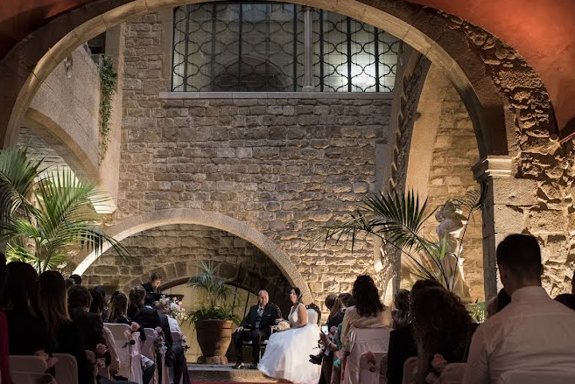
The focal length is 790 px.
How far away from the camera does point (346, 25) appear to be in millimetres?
13603

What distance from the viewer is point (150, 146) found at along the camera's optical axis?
12635 mm

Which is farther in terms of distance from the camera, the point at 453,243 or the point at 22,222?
the point at 453,243

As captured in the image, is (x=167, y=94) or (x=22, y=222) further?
(x=167, y=94)

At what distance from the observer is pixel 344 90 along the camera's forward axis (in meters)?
13.2

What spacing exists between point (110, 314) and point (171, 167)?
6.32 metres

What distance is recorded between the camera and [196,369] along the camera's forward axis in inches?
397

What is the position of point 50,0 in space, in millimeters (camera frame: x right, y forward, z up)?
(-1776, 5832, 1435)

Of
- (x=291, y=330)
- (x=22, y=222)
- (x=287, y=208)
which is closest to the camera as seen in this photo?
(x=22, y=222)

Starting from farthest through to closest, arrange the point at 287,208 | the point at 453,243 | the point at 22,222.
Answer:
the point at 287,208
the point at 453,243
the point at 22,222

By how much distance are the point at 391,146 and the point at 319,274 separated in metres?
2.67

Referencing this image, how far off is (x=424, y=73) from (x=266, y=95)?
431 cm

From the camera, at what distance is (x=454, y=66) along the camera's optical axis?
249 inches

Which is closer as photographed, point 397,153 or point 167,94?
point 397,153

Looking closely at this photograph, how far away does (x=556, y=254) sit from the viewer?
6.09 meters

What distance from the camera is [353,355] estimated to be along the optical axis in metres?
5.48

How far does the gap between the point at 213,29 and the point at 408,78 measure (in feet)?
17.1

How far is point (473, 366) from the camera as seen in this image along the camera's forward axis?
91.1 inches

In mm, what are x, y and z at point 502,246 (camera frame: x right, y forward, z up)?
(658, 2445, -166)

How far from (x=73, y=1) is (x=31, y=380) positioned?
3.96 metres

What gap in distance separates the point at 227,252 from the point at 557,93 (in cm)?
908

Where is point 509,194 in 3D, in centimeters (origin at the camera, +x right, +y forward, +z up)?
(169, 608, -2)

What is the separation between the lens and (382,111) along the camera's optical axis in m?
12.7
